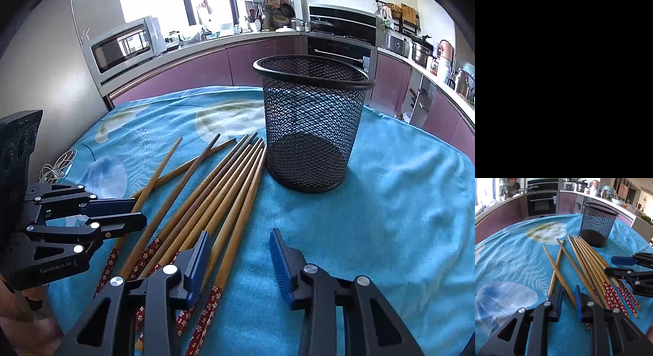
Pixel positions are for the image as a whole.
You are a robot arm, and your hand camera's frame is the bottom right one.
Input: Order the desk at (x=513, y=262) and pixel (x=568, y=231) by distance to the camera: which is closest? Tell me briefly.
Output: the desk at (x=513, y=262)
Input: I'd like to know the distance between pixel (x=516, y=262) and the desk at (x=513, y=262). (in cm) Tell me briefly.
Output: Best guess: 0.7 centimeters.
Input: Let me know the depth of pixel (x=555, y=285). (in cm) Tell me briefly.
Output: Maybe 13.5 centimeters.
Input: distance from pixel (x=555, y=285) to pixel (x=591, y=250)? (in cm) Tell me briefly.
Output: Somewhere around 11.2 centimeters.
